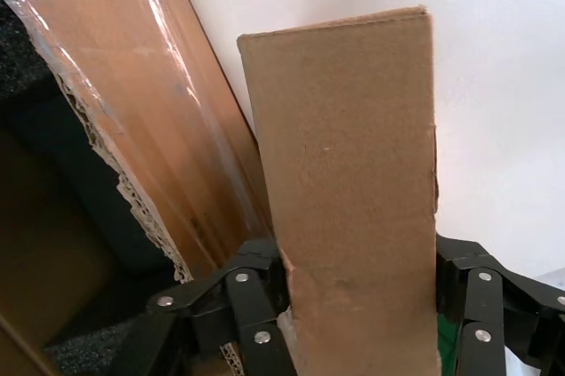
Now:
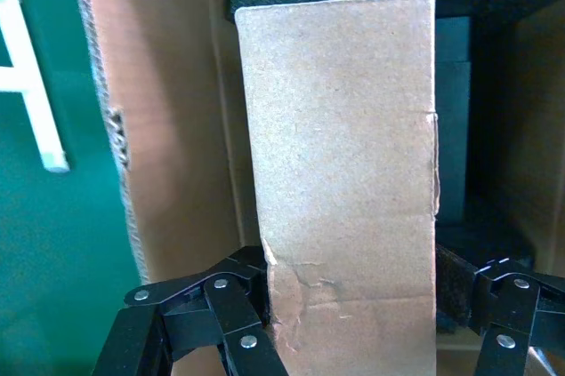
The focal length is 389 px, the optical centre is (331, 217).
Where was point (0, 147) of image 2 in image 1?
out of view
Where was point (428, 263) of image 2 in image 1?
moved
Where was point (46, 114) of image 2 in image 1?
out of view
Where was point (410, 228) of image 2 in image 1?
moved
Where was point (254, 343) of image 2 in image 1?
on the gripper
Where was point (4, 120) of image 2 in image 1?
out of view
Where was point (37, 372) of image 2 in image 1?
out of view
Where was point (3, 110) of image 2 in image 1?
out of view
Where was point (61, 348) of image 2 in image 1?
out of view
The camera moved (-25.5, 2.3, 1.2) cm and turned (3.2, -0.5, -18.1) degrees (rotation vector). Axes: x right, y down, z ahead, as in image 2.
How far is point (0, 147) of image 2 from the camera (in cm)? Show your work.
In image 1: out of view, so can't triangulate
Depth by eye: about 87.3 cm
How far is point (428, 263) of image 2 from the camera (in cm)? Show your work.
In image 1: it moved, so can't triangulate
Depth by eye: about 12.7 cm
